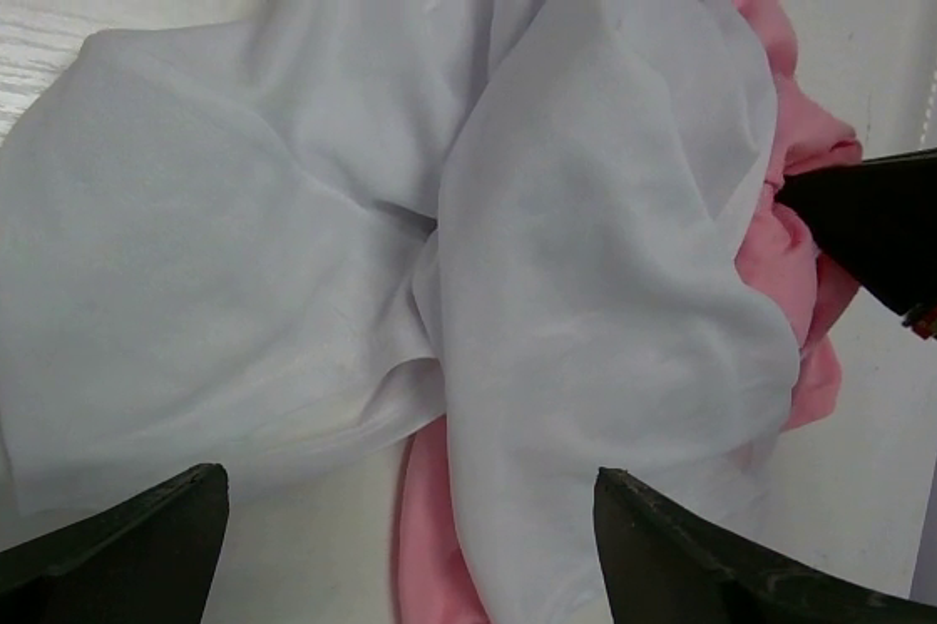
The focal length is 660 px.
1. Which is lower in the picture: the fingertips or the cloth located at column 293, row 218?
The fingertips.
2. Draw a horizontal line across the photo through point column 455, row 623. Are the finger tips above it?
Yes.
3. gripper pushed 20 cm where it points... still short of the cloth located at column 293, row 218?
No.
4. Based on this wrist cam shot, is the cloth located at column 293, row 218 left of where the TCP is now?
Yes.
